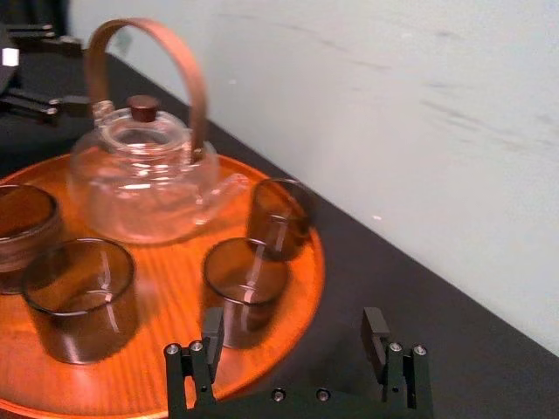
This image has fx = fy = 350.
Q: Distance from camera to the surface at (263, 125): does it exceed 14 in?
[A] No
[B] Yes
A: [B]
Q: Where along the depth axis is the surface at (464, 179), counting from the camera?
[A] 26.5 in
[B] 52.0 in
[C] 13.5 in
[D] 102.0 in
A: [C]
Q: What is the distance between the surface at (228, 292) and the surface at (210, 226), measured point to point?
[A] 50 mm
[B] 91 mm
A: [B]
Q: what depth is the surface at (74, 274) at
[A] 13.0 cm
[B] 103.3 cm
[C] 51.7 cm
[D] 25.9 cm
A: [D]
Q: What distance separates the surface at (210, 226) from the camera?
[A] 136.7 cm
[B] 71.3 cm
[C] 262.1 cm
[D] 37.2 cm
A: [D]
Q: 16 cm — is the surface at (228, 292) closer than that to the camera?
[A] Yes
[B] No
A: [B]
